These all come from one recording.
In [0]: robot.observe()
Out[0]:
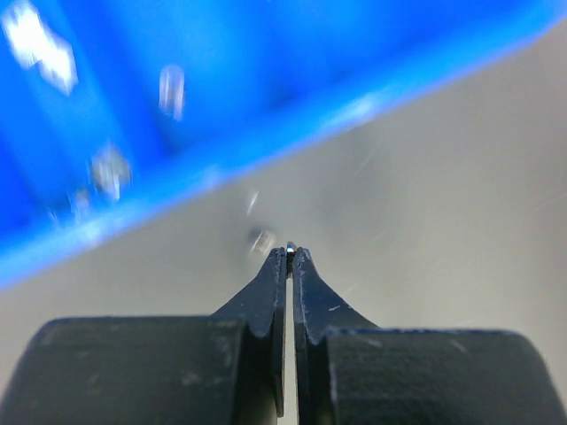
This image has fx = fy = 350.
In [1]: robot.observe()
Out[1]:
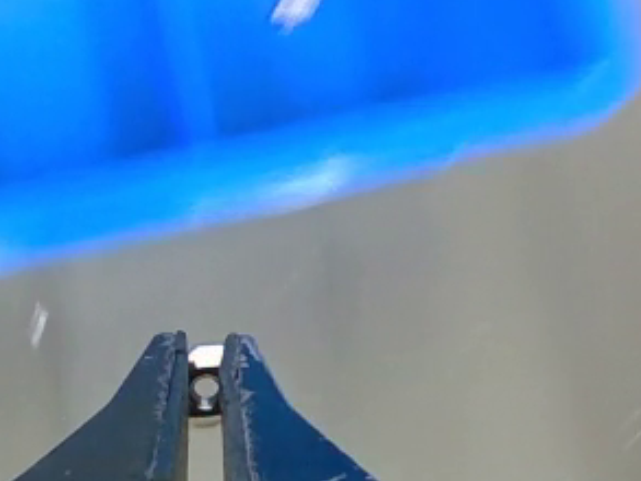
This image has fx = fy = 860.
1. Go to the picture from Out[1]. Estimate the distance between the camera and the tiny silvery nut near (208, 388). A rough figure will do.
It's roughly 5 in from the lens.
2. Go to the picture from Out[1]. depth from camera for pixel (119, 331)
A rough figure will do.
Estimated at 10 in.
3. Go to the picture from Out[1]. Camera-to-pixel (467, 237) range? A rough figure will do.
Maybe 11 in.
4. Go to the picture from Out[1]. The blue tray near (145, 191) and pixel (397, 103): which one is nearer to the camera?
The blue tray near (145, 191), it seems.
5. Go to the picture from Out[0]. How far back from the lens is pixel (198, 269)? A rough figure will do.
It's about 8 in away.
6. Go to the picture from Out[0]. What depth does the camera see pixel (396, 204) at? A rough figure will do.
Roughly 8 in.
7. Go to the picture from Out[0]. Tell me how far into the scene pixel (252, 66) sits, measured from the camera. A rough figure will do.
Approximately 7 in.
